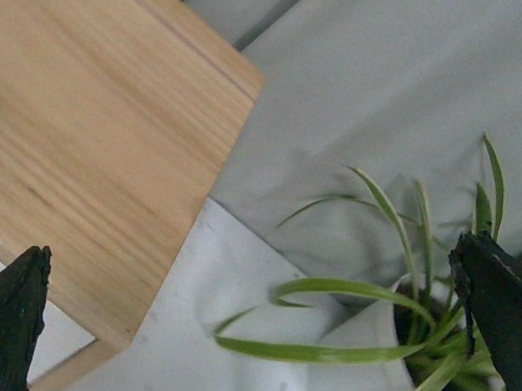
Query: Work out how far left or right the leafy plant at (433,351) is from the claw. Give it in meters.
Result: 0.204 m to the right
Query: Work out how far left or right the potted plant at (433,377) is from the claw. Give it in meters.
Result: 0.181 m to the right
Query: Along the direction of approach, how far does the leafy plant at (433,351) lie ahead of the tips? Give it in meters.
Result: 0.206 m
Query: Depth of the potted plant at (433,377) from the viewer? Give it in meters.
Result: 0.386 m
